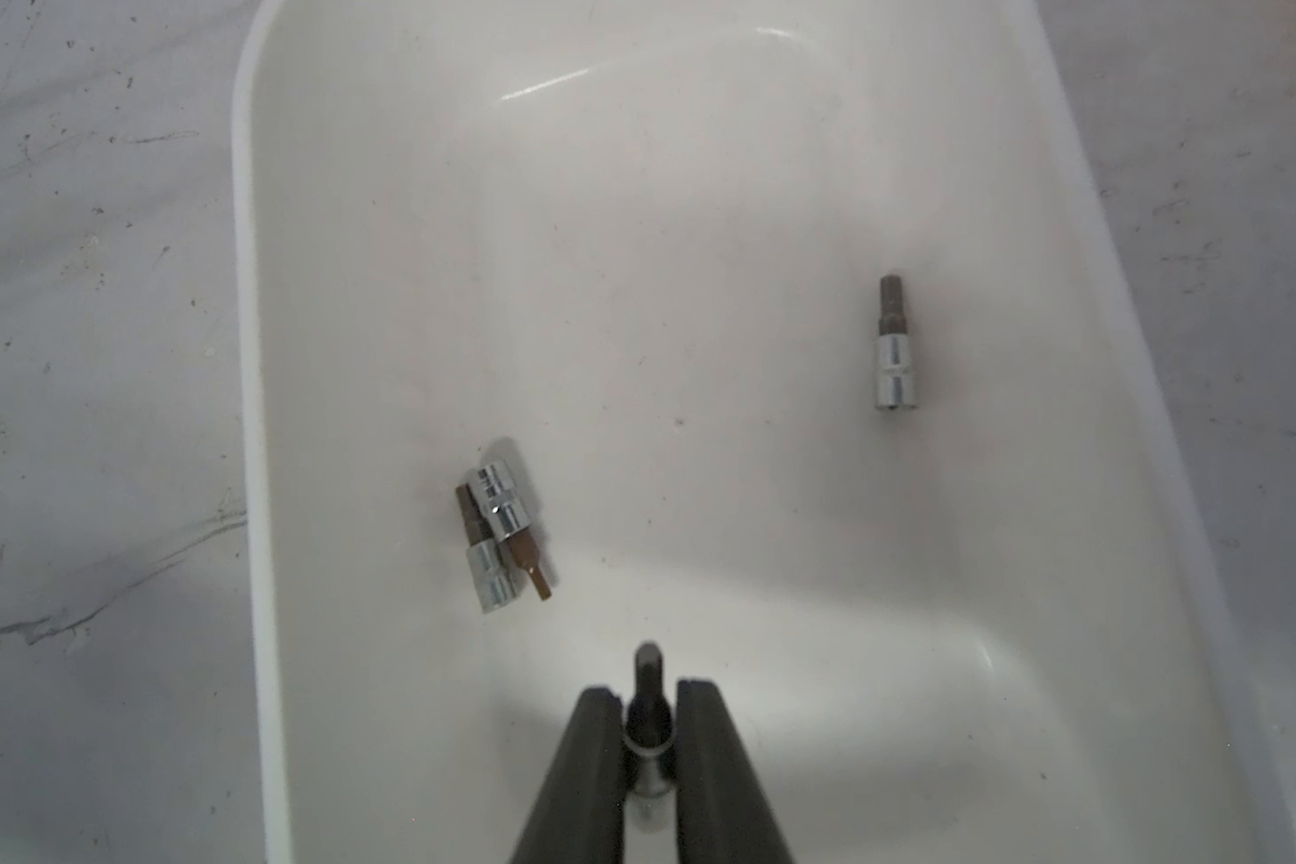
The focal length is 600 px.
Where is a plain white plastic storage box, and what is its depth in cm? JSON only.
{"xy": [627, 96], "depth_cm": 18.7}
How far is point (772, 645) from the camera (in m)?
0.158
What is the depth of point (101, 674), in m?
0.195
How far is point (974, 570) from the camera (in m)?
0.150
